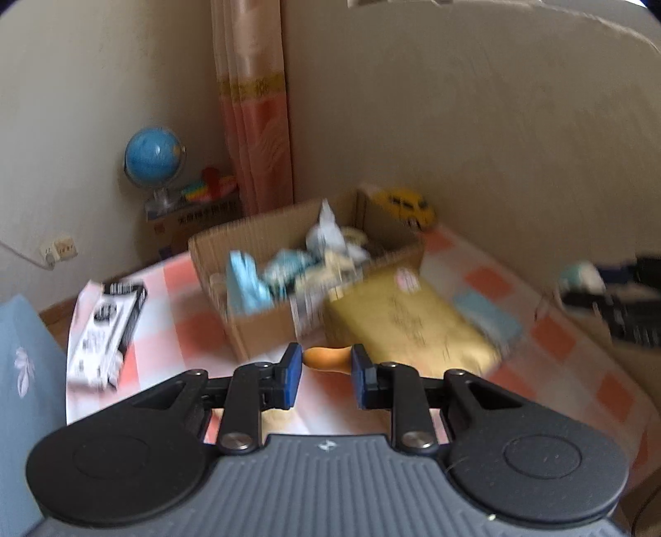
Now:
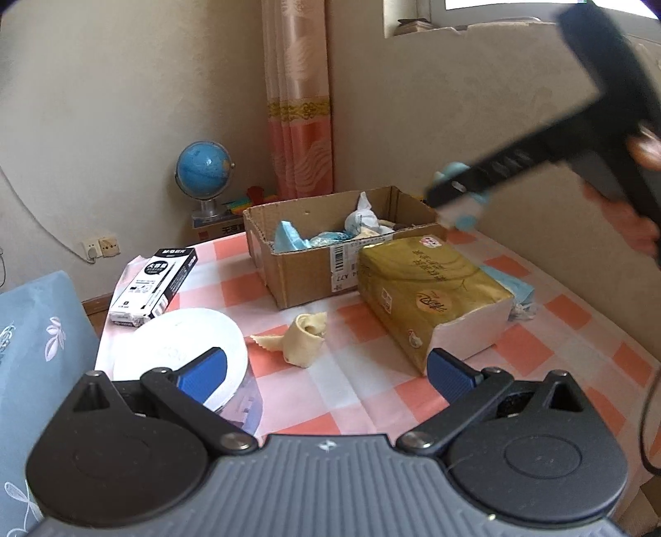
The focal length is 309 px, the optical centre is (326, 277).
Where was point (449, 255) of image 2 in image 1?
[428, 303]
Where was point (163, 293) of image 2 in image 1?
[117, 349]
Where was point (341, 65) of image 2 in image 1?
[298, 36]
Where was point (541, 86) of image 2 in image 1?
[541, 80]
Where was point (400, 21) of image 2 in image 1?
out of view
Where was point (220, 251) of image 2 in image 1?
[171, 282]
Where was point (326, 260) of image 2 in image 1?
[287, 315]
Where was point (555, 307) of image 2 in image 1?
[540, 334]
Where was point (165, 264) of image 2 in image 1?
[114, 309]
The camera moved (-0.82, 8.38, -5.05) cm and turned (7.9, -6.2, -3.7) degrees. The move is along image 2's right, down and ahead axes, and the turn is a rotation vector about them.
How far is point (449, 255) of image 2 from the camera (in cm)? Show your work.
In image 1: (428, 303)
Lens distortion: too large to triangulate
Estimated depth ≈ 29.0 cm
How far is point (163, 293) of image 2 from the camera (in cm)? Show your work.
In image 1: (117, 349)
Lens distortion: too large to triangulate
Estimated depth ≈ 33.3 cm
